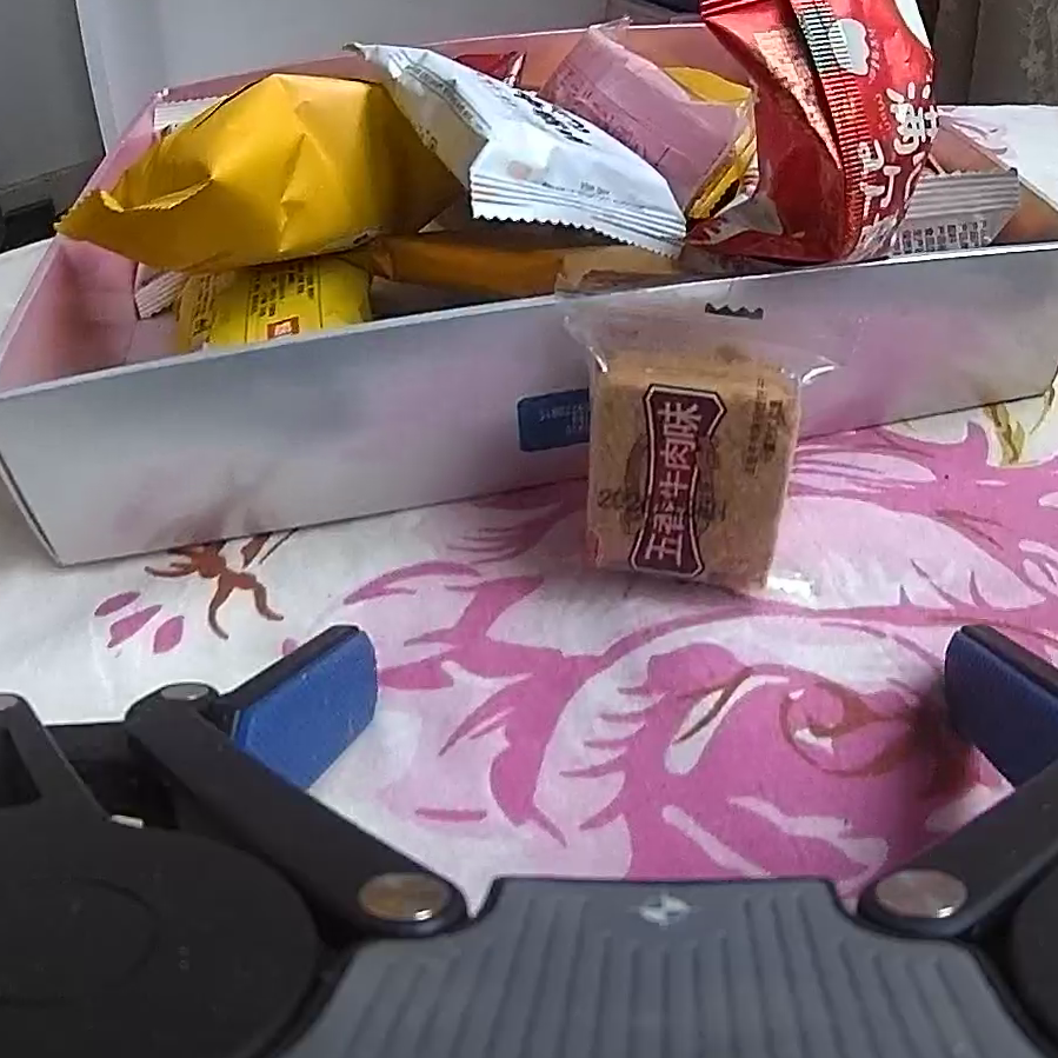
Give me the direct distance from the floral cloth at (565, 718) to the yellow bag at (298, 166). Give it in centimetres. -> Around 13 centimetres, point to point.
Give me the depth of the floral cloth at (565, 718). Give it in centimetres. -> 14 centimetres, roughly.
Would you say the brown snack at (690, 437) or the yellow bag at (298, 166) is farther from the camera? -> The yellow bag, it's more distant.
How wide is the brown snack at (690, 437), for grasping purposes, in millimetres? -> 34 millimetres
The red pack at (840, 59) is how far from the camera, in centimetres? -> About 13 centimetres.
